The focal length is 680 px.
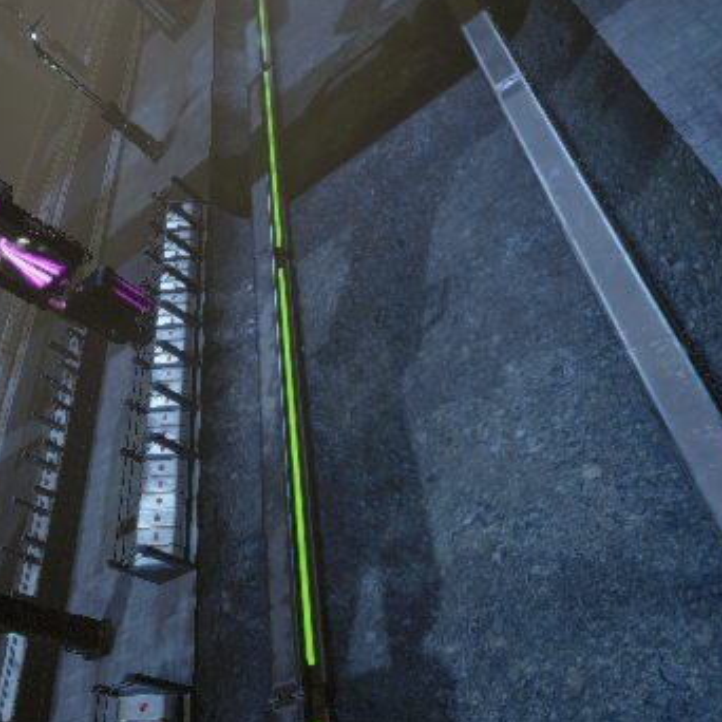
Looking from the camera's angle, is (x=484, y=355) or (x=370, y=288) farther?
(x=370, y=288)

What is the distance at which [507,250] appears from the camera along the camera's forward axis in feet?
42.4

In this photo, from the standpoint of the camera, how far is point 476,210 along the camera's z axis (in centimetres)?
1389

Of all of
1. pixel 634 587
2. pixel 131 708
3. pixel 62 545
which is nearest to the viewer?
pixel 634 587

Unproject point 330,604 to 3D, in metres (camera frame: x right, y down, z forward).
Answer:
(-0.59, 4.05, 11.58)

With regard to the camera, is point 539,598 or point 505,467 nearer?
point 539,598

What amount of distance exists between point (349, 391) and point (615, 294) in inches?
210

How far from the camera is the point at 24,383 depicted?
2080 cm

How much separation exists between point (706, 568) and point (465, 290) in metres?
6.09

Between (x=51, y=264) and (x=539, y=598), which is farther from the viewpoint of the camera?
(x=51, y=264)

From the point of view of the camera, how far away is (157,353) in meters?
15.2

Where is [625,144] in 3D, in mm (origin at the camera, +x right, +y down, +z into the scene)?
(4410, -3720, 12034)

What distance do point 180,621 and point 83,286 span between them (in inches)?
328

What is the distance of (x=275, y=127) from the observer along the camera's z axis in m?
20.4

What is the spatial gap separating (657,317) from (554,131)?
453 cm

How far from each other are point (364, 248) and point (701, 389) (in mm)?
8157

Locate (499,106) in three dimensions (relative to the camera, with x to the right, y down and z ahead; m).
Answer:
(2.70, -5.15, 13.84)

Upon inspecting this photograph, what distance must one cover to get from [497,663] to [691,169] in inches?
297

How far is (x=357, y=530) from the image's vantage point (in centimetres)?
1195

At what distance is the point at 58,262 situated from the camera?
1478 cm

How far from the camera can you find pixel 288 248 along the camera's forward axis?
55.6 ft

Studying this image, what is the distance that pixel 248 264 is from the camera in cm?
1757

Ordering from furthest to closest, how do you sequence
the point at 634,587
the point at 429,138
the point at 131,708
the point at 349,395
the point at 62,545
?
1. the point at 429,138
2. the point at 62,545
3. the point at 349,395
4. the point at 131,708
5. the point at 634,587
